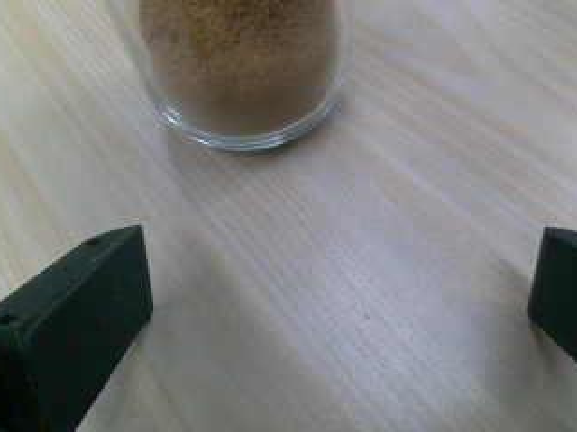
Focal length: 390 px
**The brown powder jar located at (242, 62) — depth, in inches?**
2.5 in

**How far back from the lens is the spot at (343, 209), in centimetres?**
7.7 cm

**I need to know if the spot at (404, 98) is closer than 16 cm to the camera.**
Yes

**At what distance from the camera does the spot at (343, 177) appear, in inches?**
3.1 in

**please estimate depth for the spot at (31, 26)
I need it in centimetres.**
10.4 cm

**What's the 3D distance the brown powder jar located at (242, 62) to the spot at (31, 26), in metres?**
0.076 m

